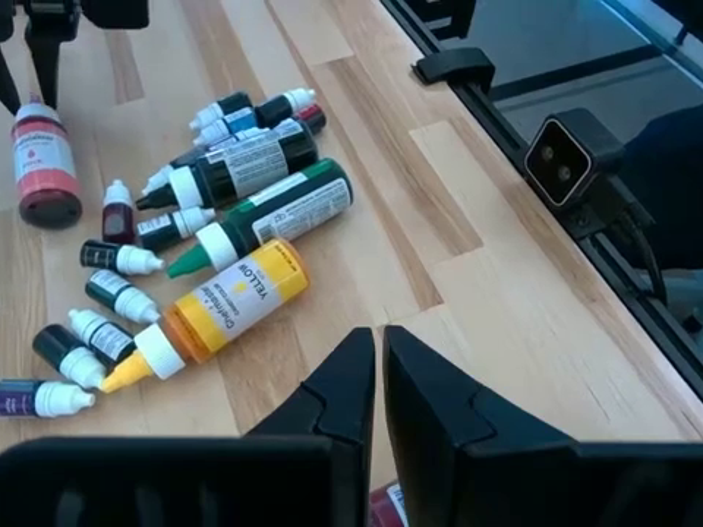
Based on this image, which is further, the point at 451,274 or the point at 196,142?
the point at 196,142

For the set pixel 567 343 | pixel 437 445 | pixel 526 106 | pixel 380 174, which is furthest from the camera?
pixel 526 106

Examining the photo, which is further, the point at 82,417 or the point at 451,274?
the point at 451,274

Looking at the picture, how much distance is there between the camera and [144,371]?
236 millimetres

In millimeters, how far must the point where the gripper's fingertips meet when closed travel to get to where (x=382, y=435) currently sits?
149

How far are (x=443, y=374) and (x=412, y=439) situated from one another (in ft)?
0.04

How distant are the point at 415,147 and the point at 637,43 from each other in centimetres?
205.3

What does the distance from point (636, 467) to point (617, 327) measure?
0.907 feet

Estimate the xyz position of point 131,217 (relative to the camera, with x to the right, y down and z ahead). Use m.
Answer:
(-0.139, -0.029, 0.295)

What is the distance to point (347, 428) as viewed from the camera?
6.2 cm

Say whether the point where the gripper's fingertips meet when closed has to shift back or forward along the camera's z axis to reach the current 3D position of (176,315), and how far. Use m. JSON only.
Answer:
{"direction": "forward", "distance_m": 0.129}

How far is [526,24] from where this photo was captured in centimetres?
195.8

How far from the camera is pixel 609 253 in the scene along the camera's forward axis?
0.990 ft

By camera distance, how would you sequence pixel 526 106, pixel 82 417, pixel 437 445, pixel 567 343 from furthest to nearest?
1. pixel 526 106
2. pixel 567 343
3. pixel 82 417
4. pixel 437 445

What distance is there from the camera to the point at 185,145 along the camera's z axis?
34.8 centimetres

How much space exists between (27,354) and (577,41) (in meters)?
2.18

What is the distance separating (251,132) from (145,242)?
0.11 meters

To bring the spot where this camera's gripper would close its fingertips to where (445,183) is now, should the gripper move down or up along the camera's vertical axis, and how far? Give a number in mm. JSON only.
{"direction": "up", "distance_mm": 75}

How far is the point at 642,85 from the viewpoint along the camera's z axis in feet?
5.80

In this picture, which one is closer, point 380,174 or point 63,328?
point 63,328

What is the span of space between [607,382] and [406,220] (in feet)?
0.49

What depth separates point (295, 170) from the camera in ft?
1.02

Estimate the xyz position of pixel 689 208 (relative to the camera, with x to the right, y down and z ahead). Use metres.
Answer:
(0.411, -0.067, 0.586)

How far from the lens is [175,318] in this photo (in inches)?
9.41

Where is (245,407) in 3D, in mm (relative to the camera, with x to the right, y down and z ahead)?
(-56, 76, 248)

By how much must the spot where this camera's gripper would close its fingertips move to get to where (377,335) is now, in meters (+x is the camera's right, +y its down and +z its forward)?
(0.008, 0.021, 0.158)

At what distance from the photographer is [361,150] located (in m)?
0.35
